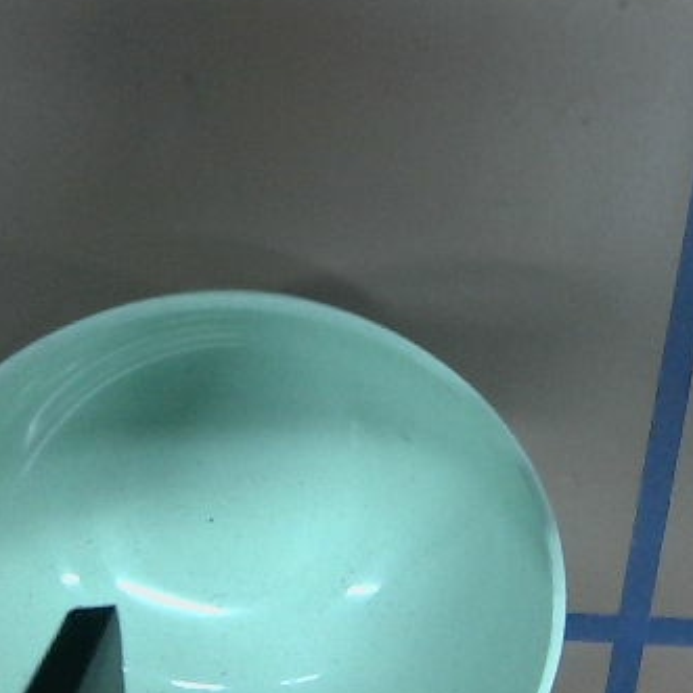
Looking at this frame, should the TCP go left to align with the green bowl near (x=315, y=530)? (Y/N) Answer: Y
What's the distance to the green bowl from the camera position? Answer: 260 mm
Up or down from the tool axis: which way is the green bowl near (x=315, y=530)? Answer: down
